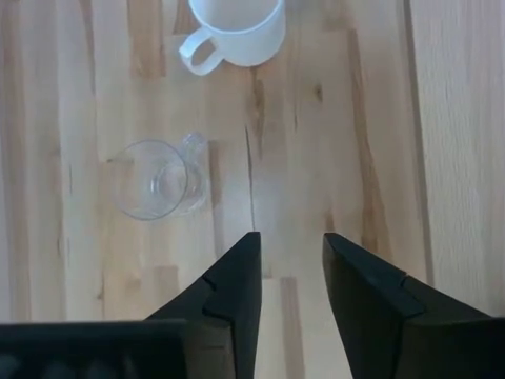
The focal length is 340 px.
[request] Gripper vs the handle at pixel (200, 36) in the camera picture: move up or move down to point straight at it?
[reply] Up
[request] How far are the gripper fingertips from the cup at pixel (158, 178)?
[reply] About 313mm
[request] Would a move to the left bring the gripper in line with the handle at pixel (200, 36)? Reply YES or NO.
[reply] YES
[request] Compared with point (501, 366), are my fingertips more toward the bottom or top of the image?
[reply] Top
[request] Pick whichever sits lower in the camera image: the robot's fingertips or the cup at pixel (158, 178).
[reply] The robot's fingertips
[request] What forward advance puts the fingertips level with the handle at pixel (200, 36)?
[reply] About 246mm
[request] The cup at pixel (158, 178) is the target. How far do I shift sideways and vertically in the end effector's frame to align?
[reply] 135mm to the left, then 70mm down
